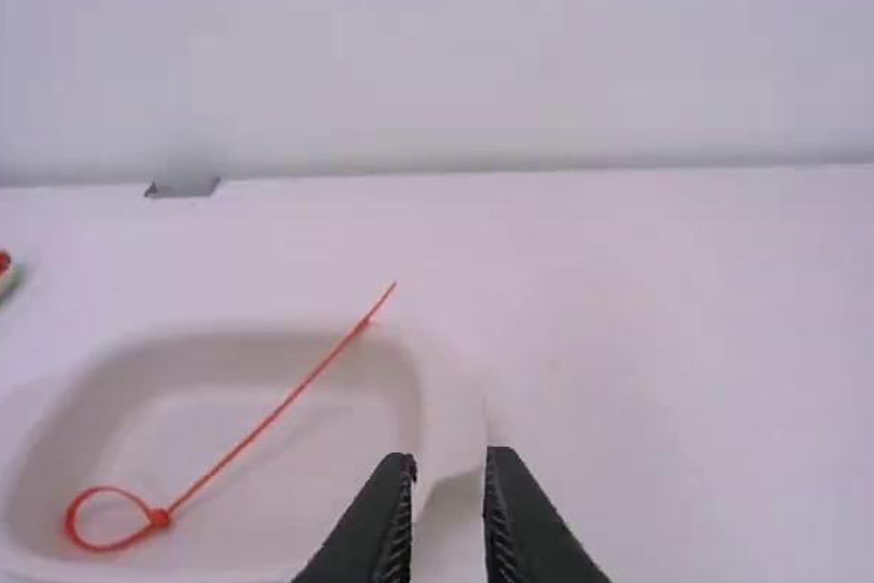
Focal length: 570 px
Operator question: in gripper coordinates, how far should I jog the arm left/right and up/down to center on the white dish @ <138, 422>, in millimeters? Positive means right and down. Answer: [-173, 138]
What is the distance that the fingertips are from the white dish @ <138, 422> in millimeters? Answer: 282
